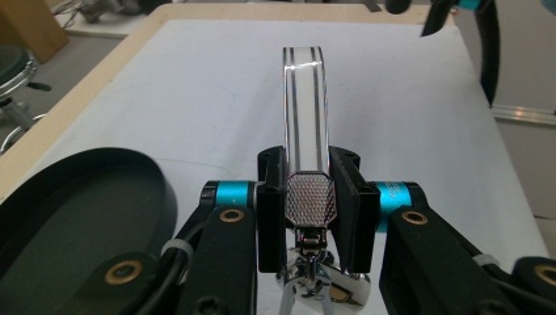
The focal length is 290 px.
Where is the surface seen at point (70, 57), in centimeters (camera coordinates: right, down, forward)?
(-131.8, -63.6, 178.7)

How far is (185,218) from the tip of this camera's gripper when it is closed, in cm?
18.6

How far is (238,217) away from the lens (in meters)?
0.07

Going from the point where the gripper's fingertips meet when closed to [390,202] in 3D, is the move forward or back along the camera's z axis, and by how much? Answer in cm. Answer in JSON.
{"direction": "back", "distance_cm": 4.1}

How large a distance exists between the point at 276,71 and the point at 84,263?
312mm

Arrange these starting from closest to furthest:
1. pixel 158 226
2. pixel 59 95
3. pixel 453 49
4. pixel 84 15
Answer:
1. pixel 158 226
2. pixel 453 49
3. pixel 59 95
4. pixel 84 15

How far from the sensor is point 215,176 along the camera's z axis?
293 millimetres

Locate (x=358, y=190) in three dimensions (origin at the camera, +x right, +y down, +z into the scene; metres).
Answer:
(0.020, 0.008, 0.072)

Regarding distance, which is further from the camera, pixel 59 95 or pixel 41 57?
pixel 41 57

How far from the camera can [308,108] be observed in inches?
3.77

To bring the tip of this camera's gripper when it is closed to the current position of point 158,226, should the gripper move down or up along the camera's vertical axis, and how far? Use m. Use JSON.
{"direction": "down", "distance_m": 0.048}

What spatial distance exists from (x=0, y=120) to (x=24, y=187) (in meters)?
1.69

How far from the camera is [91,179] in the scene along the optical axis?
11.83 inches

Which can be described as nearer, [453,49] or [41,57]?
[453,49]

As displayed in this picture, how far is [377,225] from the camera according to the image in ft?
0.24

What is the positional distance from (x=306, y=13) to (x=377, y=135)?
34.2cm

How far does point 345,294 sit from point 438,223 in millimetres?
45

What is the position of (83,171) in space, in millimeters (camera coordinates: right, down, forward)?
(-205, 15, 297)

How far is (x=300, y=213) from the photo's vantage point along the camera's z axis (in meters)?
0.09

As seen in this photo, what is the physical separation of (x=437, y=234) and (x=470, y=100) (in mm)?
347

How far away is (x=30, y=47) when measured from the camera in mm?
1644

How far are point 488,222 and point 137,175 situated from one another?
0.34 m

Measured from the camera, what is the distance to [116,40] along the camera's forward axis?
1.88m

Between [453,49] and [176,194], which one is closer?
[176,194]

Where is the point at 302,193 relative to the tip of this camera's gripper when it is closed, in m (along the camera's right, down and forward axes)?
(-0.002, 0.003, -0.029)

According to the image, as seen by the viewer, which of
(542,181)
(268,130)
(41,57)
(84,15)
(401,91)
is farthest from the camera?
(84,15)

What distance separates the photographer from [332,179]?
0.284 feet
